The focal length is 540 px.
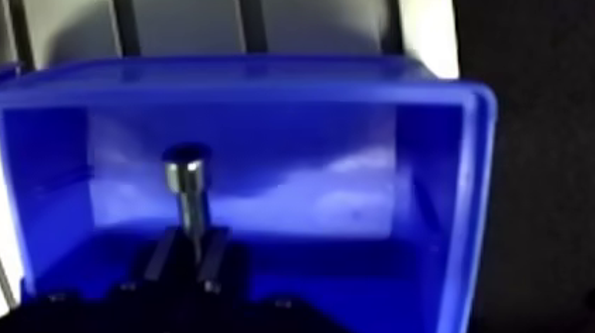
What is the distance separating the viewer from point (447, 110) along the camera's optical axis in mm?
150

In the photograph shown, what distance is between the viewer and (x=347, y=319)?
0.638 feet

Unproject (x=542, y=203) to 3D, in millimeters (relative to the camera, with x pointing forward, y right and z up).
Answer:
(1144, 558, -81)

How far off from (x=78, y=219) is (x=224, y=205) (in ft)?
0.211

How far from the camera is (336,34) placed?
0.643 ft

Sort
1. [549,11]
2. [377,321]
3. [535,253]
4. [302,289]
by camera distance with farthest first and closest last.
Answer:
[535,253] > [549,11] > [302,289] > [377,321]

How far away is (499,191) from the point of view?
113.9 centimetres

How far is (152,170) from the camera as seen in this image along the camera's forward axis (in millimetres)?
217

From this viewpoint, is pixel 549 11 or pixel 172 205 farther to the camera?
pixel 549 11

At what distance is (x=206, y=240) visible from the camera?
165mm

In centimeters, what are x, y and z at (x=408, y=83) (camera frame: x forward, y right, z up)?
(13.2, 2.7, 2.1)

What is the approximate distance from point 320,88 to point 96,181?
129 millimetres

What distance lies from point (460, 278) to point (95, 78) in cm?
12.1

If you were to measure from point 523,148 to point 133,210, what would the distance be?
1051 mm

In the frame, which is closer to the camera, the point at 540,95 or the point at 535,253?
the point at 540,95

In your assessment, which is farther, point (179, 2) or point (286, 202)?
point (286, 202)

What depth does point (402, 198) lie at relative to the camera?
0.692ft

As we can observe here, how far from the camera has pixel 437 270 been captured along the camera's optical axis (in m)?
0.160

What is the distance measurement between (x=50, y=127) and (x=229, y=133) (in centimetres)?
7.2

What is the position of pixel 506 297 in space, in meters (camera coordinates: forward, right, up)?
(1.221, 0.511, -0.313)

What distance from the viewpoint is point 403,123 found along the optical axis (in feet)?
0.660

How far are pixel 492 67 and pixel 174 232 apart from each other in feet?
3.358

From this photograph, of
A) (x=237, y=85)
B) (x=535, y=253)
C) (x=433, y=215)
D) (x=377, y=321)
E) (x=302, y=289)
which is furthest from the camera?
(x=535, y=253)
